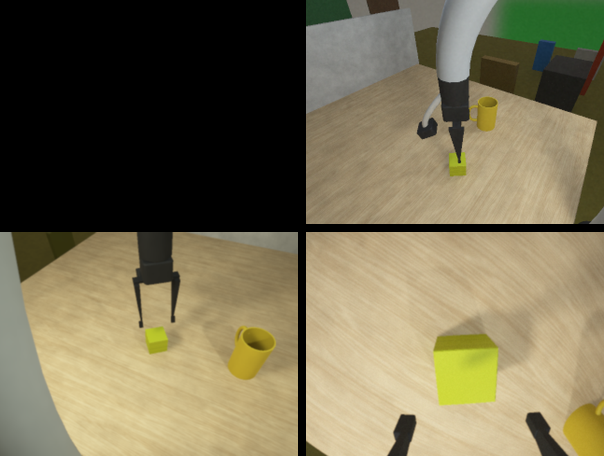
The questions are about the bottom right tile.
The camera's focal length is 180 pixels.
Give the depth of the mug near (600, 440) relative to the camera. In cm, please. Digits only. 14.2
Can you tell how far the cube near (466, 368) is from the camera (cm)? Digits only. 13.2
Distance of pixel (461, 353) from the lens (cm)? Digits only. 12.8
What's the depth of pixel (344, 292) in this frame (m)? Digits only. 0.157
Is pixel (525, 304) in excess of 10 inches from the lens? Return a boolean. False
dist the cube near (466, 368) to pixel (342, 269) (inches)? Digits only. 6.4
